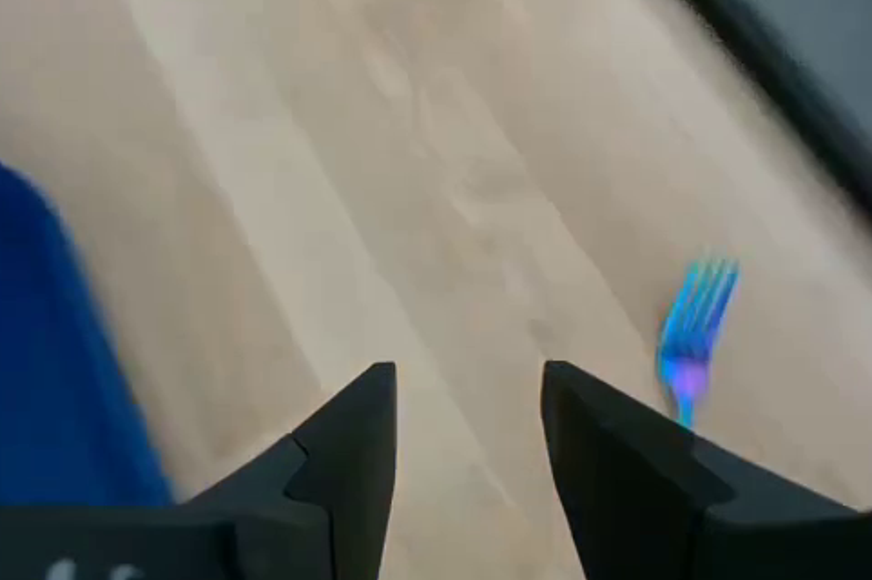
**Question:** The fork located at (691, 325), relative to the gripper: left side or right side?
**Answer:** right

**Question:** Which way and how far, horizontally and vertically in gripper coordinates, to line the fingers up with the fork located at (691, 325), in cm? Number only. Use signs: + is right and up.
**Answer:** (12.0, -5.8)

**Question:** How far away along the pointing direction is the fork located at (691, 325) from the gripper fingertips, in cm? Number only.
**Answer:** 15.3

